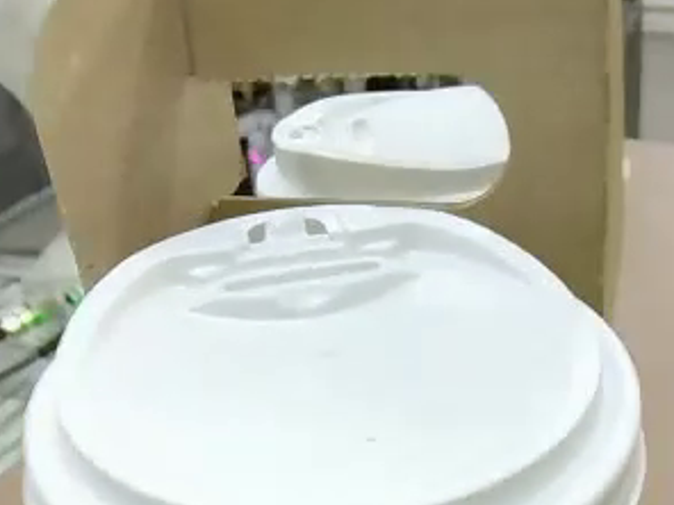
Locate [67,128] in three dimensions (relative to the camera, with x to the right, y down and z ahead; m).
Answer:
(-0.049, -0.024, 0.148)

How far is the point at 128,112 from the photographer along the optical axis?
0.523ft

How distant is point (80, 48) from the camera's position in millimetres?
146

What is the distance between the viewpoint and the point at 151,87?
0.164 metres

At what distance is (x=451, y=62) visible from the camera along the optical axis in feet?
0.491

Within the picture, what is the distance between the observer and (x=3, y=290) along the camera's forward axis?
91.4 centimetres

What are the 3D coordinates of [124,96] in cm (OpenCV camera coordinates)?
(-4.1, -3.1, 15.8)

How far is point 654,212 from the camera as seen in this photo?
57.1 centimetres

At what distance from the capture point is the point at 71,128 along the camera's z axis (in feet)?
0.486

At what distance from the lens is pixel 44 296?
2.380ft

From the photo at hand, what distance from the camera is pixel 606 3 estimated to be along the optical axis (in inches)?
5.23
